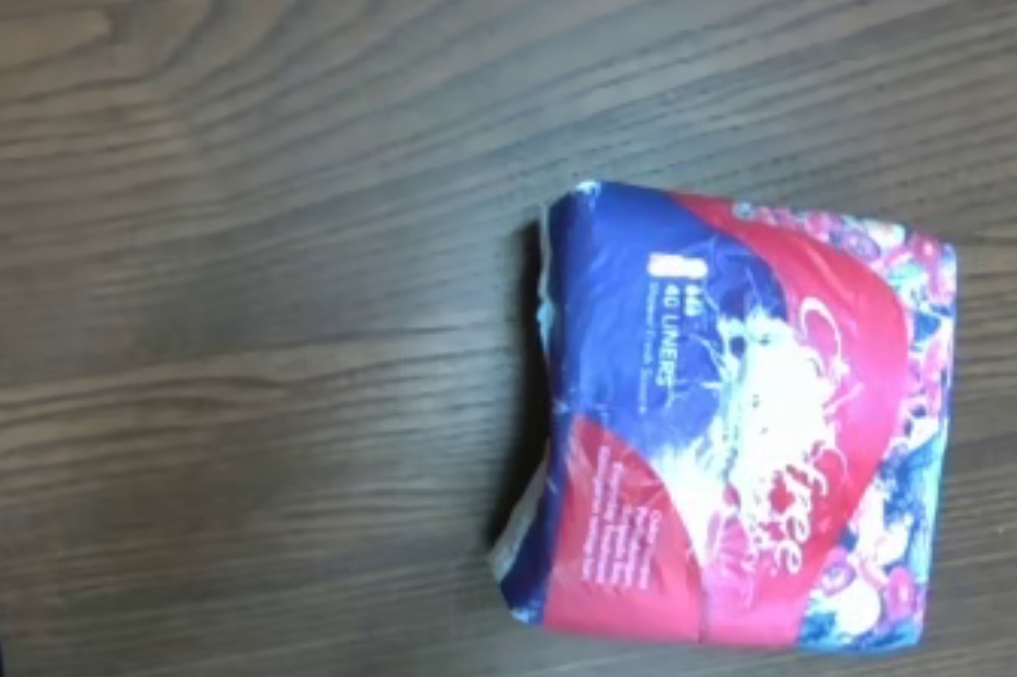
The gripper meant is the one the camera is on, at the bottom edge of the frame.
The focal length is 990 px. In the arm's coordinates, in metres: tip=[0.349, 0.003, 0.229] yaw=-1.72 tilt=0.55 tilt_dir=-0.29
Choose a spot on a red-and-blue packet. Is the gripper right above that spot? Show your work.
Red-and-blue packet: pixel (727, 511)
Going straight down, the gripper lands at: (438, 479)
Error right in the image ≈ 0.081 m
Error up in the image ≈ -0.004 m
Image right, in the arm's axes = (cos(yaw), sin(yaw)) = (cos(-1.72), sin(-1.72)) = (-0.149, -0.989)
Image up, in the arm's axes = (-sin(yaw), cos(yaw)) = (0.989, -0.149)
Move = error right × image right + error up × image up = 0.081 × (-0.149, -0.989) + (-0.004) × (0.989, -0.149) = (-0.016, -0.080) m
Target = tip + move = (0.349, 0.003) + (-0.016, -0.080) = (0.333, -0.077) m
Length of the move = √((-0.016)² + (-0.080)²) = 0.082 m
Lined up (within 0.02 m)? 0.082 ≥ 0.02, so no
